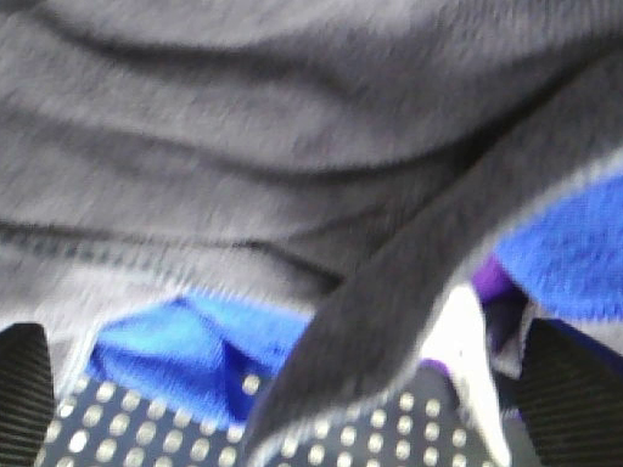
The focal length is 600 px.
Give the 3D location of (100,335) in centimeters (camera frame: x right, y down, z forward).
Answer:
(-7.7, 3.7, 22.0)

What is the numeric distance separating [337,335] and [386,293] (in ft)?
0.046

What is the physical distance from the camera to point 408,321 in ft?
0.372

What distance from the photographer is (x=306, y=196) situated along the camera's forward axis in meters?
0.145

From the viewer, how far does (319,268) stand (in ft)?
0.497

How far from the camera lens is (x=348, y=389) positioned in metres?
0.117

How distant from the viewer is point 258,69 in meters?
0.128

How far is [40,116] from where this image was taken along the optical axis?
5.27 inches

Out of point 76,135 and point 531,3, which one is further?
point 76,135

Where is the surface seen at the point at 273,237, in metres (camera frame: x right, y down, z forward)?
(-0.010, 0.001, 0.149)

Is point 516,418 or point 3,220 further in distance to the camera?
point 516,418

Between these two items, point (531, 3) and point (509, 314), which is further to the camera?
point (509, 314)

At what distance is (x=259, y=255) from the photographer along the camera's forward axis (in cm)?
15.2

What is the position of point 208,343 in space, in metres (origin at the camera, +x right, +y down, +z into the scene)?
(-0.038, 0.041, 0.225)

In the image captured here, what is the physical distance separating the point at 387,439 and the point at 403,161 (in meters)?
0.138

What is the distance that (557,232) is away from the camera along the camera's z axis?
14.5 cm

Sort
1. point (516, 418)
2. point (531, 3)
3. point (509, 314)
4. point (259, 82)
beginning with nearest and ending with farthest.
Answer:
point (531, 3) → point (259, 82) → point (509, 314) → point (516, 418)

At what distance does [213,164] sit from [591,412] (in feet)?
0.299

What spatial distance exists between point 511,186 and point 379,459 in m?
0.154

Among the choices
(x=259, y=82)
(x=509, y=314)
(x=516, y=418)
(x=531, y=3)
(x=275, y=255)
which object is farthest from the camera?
(x=516, y=418)

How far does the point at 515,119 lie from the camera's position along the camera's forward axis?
0.121 metres

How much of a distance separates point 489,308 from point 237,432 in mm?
102
